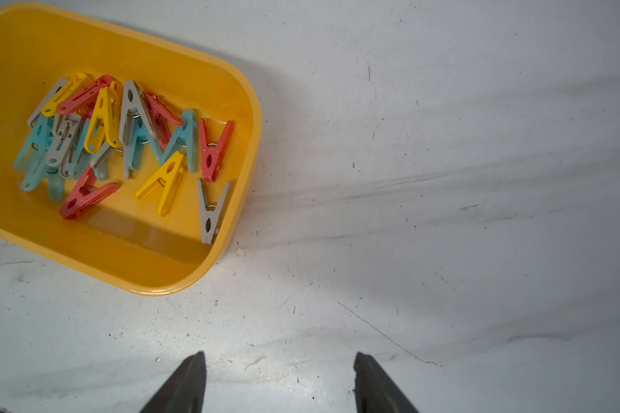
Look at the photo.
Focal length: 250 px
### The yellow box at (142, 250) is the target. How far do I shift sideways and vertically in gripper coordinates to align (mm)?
left by 130 mm / down by 36 mm

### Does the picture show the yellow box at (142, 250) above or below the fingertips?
above

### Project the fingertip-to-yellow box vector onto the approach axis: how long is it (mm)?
135 mm

